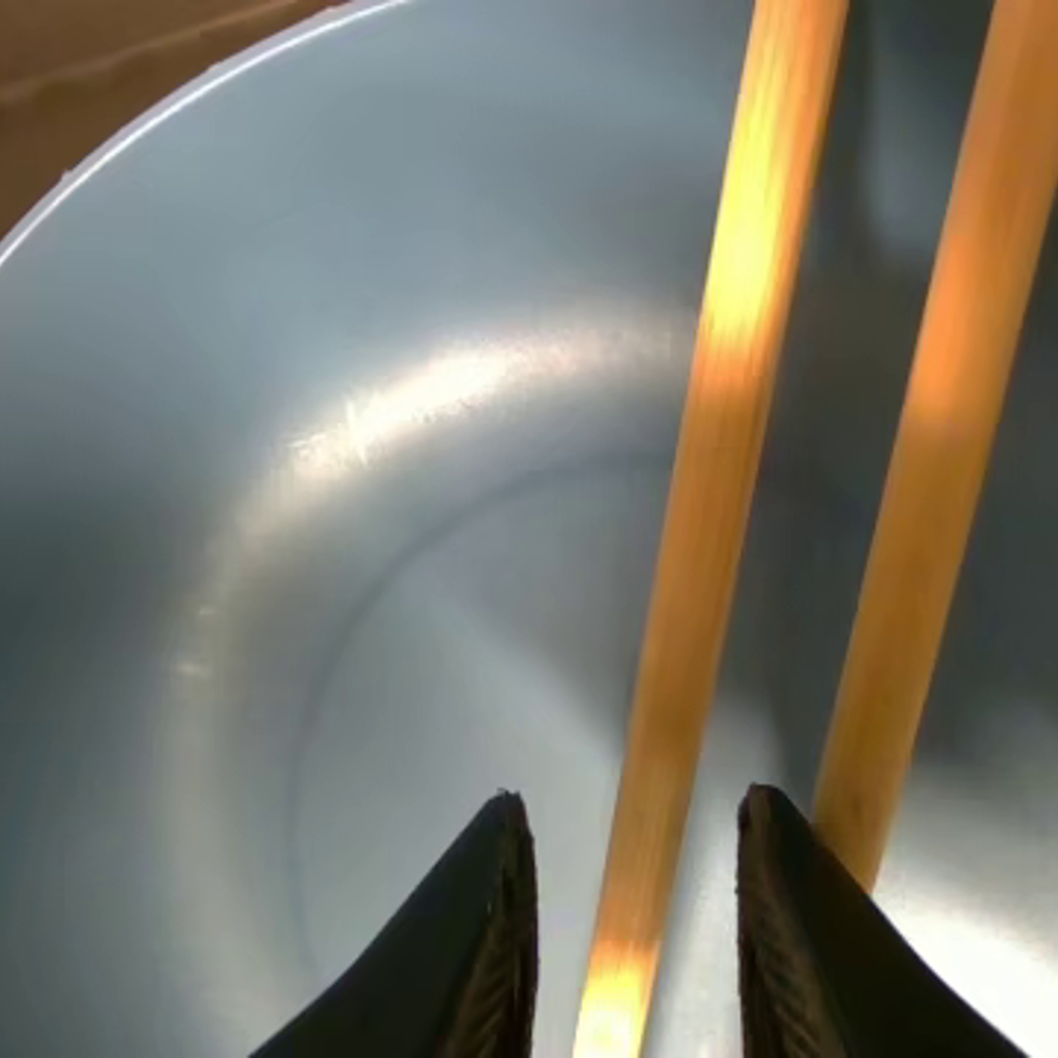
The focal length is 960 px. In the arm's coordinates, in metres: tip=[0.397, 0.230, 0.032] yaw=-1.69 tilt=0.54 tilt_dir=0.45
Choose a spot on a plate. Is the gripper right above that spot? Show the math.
Plate: at (124, 589)
Spot straight below the gripper: (624, 862)
Gap right in the picture ≈ -0.080 m
Gap up in the picture ≈ 0.027 m
Picture right, in the arm's axes = (cos(yaw), sin(yaw)) = (cos(-1.69), sin(-1.69)) = (-0.119, -0.993)
Picture up, in the arm's axes = (-sin(yaw), cos(yaw)) = (0.993, -0.119)
Move = gap right × picture right + gap up × picture up = -0.080 × (-0.119, -0.993) + 0.027 × (0.993, -0.119) = (0.036, 0.076) m
New position = tip + move = (0.397, 0.230) + (0.036, 0.076) = (0.433, 0.306) m
Distance to move = √(0.036² + 0.076²) = 0.084 m
Lined up (within 0.02 m)? 0.084 ≥ 0.02, so no
